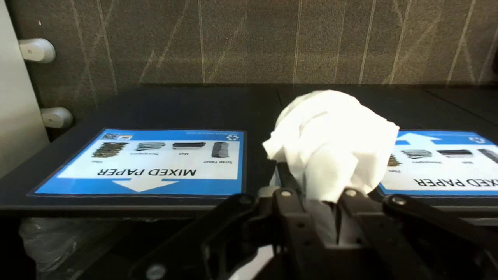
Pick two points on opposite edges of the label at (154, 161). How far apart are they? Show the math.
True span ≈ 28.0 cm
Edges: (69, 161), (243, 162)
Span in pixels = sqrt((243 - 69)^2 + (162 - 161)^2) = 174 px
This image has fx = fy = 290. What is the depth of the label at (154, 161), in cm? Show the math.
Depth = focal length * true span / span in pixels = 290 * 28.0 / 174 = 46.7 cm
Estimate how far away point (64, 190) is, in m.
0.393
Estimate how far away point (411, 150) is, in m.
0.519
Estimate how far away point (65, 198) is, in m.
0.381
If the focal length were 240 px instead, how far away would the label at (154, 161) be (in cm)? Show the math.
Depth = focal length * true span / span in pixels = 240 * 28.0 / 174 = 38.6 cm
